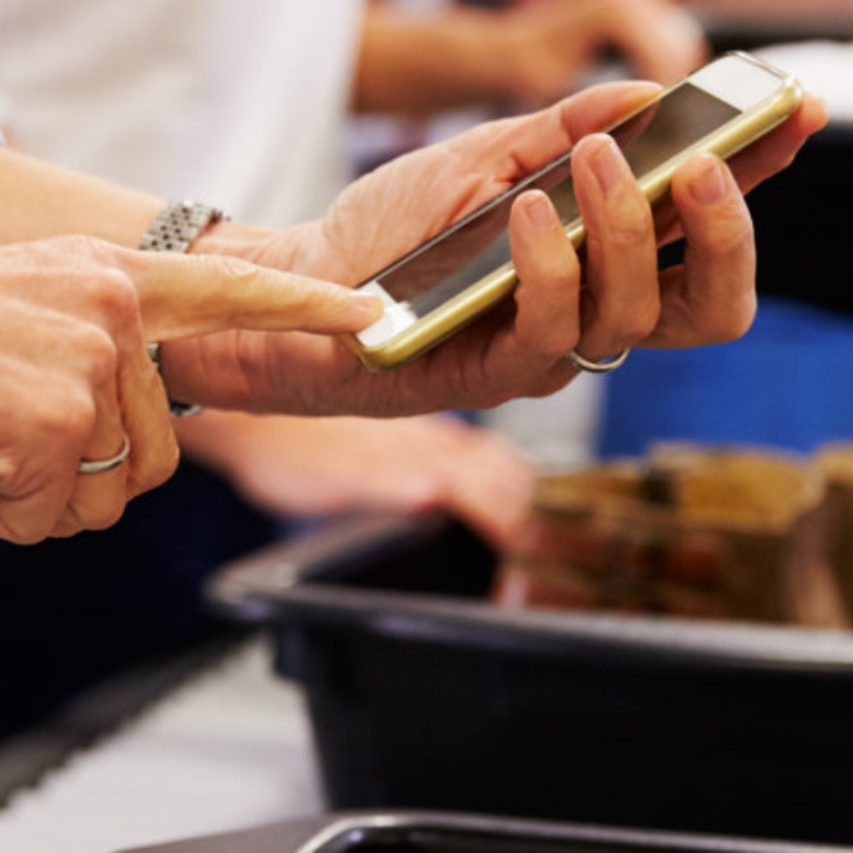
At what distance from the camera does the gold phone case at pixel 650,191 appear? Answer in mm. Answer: Maybe 704 mm.
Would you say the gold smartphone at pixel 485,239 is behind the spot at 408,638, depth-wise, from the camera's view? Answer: No
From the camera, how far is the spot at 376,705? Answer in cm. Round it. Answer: About 94 cm.
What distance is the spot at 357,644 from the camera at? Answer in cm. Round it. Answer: It's roughly 94 cm from the lens.
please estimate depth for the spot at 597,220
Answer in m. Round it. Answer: 0.70 m from the camera.
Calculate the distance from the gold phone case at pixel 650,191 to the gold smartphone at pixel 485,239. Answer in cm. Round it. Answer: Looks like 5 cm.
